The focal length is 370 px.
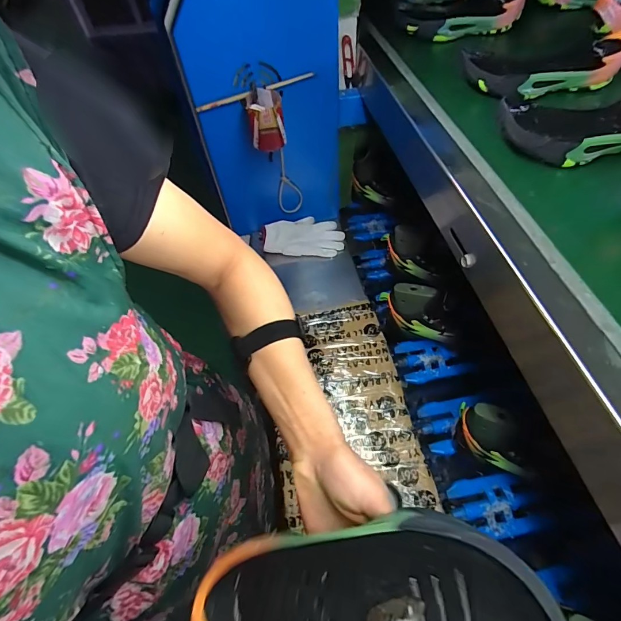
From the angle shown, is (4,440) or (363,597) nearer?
(4,440)

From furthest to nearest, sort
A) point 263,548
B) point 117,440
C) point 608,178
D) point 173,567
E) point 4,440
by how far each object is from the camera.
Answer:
point 608,178, point 173,567, point 263,548, point 117,440, point 4,440

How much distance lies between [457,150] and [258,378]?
387mm

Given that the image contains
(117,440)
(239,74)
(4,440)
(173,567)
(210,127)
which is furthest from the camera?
(210,127)

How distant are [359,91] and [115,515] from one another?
2.608 ft

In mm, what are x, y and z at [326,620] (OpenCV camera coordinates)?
(12, 221, 261)

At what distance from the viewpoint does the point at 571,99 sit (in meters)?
0.541

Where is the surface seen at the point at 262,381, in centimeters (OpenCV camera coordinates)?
(-4.7, 7.1, 36.6)

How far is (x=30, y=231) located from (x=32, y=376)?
0.230 feet

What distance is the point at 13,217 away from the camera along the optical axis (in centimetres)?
17.4

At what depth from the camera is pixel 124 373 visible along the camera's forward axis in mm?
229

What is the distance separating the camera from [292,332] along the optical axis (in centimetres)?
37.6

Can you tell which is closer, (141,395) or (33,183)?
(33,183)

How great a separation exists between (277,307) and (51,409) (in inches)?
8.71

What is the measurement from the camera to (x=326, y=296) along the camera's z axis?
95.1 centimetres

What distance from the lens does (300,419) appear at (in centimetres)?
33.3

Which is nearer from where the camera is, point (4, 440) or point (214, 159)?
point (4, 440)

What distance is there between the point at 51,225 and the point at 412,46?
0.756m

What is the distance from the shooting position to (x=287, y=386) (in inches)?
13.75

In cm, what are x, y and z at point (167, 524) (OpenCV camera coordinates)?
(-13.4, 20.1, 35.0)

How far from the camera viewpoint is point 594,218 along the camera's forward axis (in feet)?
1.353

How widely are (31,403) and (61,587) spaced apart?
137mm

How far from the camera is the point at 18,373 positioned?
0.179 m
